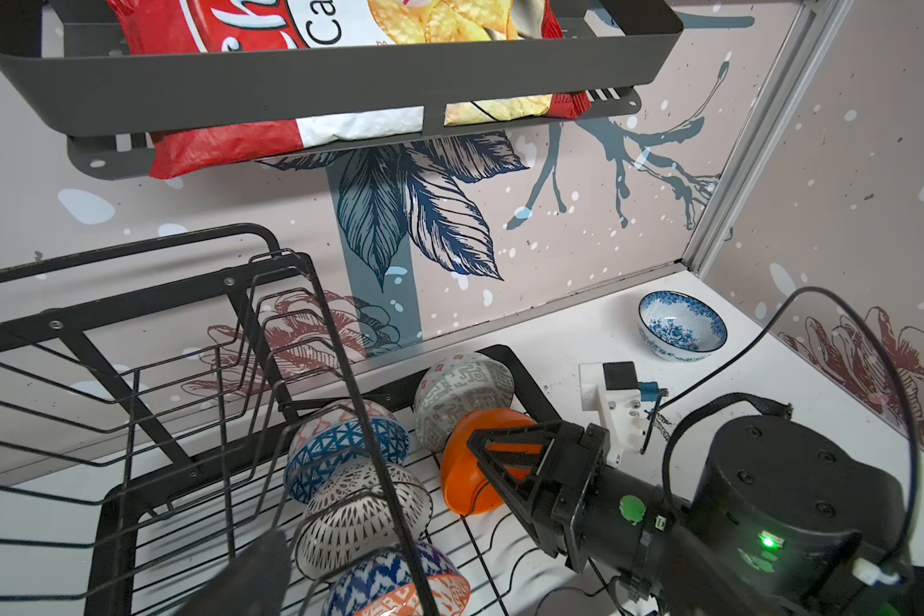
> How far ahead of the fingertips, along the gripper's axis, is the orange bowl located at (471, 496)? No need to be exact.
8 in.
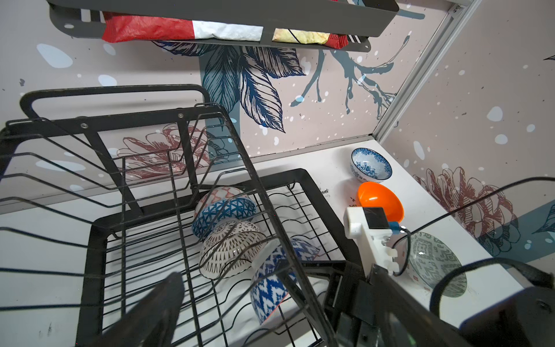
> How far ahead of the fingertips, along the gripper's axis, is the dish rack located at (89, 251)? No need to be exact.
6 in.
